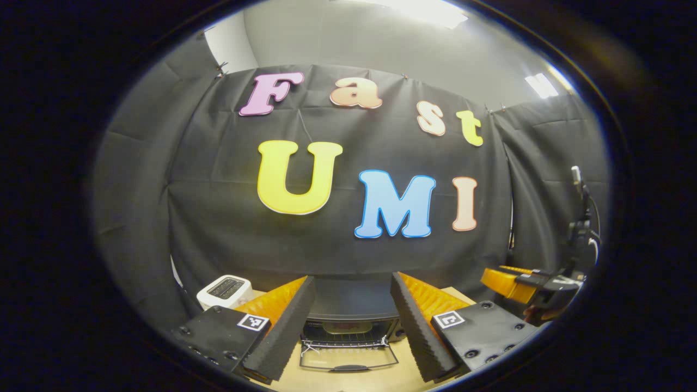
Tell me the distance between the camera and the surface at (x=220, y=189).
The z-distance from the camera to the surface at (x=220, y=189) is 61.1 cm.
Estimate depth: the surface at (x=357, y=90).
The surface at (x=357, y=90) has a depth from the camera of 73.2 cm.
Range to the surface at (x=335, y=296)?
The camera is separated from the surface at (x=335, y=296) by 45.9 cm.
Using depth, how far is the surface at (x=210, y=141) from the surface at (x=413, y=123)?
A string stretched from the surface at (x=210, y=141) to the surface at (x=413, y=123) would measure 102.3 cm.
At what distance from the camera does the surface at (x=256, y=187) appear?
Along the camera's viewing axis, the surface at (x=256, y=187) is 64.9 cm out.
What's the depth to the surface at (x=210, y=141)?
The camera is separated from the surface at (x=210, y=141) by 60.5 cm.
The surface at (x=413, y=123) is how far from the camera?
Relative to the camera, the surface at (x=413, y=123) sits at a depth of 76.6 cm.
